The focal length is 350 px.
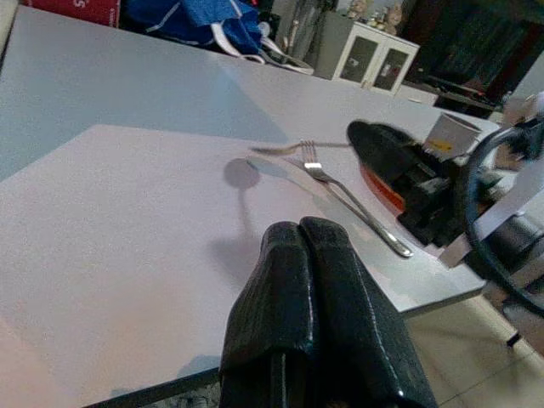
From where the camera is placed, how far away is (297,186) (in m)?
0.368

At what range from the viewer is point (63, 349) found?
0.164 metres

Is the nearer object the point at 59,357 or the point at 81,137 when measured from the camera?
the point at 59,357

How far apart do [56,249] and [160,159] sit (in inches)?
5.55

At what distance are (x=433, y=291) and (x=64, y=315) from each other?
0.275 metres

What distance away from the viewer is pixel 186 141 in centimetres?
37.2

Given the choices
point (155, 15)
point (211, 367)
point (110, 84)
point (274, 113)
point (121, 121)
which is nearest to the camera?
point (211, 367)

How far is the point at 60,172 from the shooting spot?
270mm

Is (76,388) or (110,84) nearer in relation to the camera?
(76,388)

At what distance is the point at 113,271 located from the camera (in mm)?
208

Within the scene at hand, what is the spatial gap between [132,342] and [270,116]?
402 mm

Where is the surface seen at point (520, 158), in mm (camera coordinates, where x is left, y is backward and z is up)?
(-143, -200, 26)

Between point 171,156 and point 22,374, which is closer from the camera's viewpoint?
point 22,374

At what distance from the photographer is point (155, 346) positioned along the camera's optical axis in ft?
0.590

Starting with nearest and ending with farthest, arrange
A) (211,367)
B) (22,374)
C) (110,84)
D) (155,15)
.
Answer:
(22,374) → (211,367) → (110,84) → (155,15)

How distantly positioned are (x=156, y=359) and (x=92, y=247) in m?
0.088

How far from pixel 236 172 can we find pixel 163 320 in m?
0.187

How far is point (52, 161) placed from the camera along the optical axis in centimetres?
27.8

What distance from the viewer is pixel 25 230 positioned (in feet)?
0.699

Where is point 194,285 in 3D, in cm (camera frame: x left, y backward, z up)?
(5.1, -22.0, -5.2)

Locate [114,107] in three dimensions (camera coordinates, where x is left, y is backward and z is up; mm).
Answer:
(181, -388, 108)

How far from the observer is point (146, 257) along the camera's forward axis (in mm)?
225

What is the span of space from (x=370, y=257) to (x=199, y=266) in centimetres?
15.5
